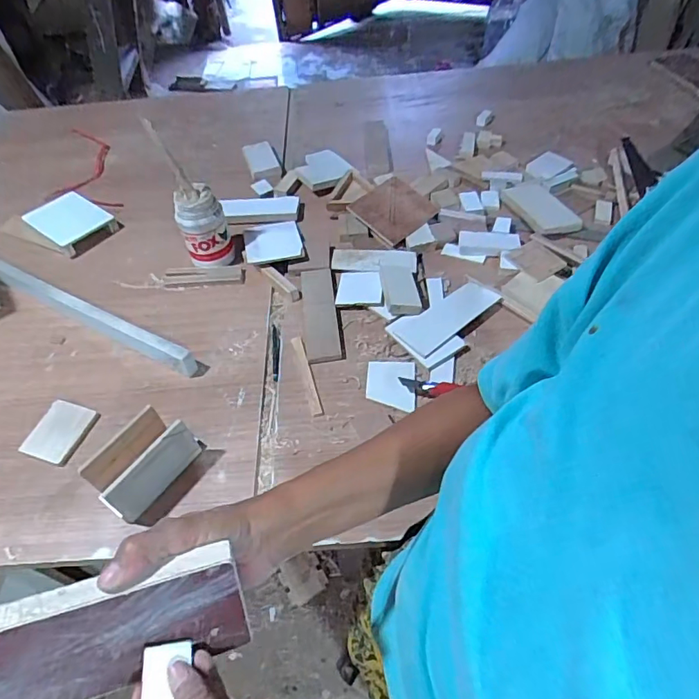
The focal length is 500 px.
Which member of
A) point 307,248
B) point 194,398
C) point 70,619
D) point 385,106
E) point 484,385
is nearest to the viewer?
point 70,619

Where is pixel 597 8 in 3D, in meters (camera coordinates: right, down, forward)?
(1.036, -1.423, 2.087)

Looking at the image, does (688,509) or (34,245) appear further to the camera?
(34,245)

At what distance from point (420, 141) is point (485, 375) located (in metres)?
0.860

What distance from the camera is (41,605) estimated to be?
27.7cm

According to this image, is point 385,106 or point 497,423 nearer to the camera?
point 497,423

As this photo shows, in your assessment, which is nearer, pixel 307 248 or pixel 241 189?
pixel 307 248

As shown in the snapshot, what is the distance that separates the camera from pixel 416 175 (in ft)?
3.340

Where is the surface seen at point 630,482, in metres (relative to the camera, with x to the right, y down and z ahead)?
(0.126, 0.060, 0.225)

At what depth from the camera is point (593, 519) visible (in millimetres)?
234

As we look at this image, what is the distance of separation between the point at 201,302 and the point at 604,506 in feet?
2.421

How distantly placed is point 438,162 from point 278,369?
59.3 cm

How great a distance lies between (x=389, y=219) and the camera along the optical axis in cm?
89.5

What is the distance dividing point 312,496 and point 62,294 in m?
0.683

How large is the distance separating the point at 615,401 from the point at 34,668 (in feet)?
1.153

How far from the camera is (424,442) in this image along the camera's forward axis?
377 millimetres

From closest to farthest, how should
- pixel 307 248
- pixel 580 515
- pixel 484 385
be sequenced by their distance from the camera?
pixel 580 515 → pixel 484 385 → pixel 307 248

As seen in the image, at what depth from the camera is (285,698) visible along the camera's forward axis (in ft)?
3.611

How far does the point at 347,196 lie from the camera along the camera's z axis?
94.3 cm

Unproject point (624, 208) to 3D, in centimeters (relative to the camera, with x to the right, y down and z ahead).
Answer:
(50.0, -25.6, 90.9)

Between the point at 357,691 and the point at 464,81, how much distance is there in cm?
147.4

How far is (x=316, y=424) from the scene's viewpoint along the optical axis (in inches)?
26.75

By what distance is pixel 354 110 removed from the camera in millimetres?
1196
